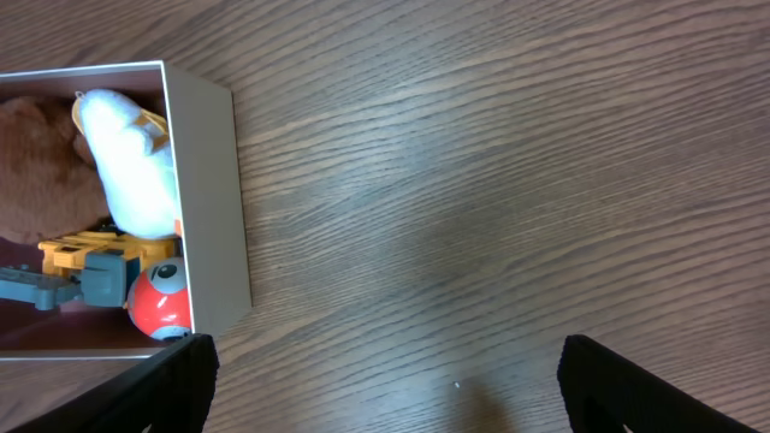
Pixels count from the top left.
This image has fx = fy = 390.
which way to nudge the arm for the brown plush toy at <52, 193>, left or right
left

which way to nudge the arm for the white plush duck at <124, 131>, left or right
left

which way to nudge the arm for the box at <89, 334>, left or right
left

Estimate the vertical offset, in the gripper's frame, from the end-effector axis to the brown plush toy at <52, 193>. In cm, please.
down by 3.1 cm

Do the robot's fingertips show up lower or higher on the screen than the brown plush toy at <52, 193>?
lower

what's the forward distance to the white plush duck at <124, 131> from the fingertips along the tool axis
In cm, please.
19.8 cm

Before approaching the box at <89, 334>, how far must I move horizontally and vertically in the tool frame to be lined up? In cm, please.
left by 23.0 cm, then down by 14.1 cm

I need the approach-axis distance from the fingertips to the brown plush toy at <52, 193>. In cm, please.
18.7 cm

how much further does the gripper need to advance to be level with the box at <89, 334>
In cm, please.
16.3 cm

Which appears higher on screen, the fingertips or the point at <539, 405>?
the fingertips

